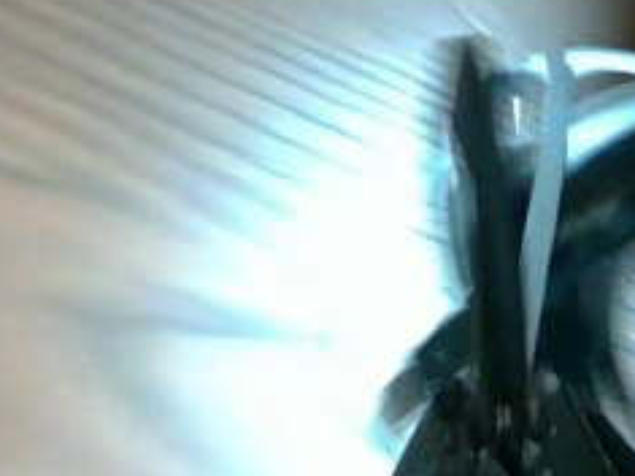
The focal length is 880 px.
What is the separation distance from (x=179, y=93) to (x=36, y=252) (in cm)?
6.6

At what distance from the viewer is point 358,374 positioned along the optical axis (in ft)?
0.747

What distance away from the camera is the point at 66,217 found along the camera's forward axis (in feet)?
0.804

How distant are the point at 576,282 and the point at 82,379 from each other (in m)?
0.142

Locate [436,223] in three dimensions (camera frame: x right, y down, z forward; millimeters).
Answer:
(28, -4, 204)

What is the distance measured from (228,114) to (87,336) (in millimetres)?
80

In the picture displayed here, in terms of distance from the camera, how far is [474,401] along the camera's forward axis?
0.088 m

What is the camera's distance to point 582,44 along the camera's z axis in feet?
0.578

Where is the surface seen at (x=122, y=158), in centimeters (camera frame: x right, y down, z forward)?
(-4.7, -2.1, 23.2)

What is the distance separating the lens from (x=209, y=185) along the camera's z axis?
8.83 inches

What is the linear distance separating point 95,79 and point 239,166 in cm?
4.2

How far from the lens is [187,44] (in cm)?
21.3

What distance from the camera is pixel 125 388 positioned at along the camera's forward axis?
25.8cm

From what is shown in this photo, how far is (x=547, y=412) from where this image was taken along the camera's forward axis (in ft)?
0.274

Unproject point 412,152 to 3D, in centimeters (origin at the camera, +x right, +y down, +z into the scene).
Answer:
(2.2, -2.0, 20.0)

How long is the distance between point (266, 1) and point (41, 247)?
0.315 ft

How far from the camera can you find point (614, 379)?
0.199m
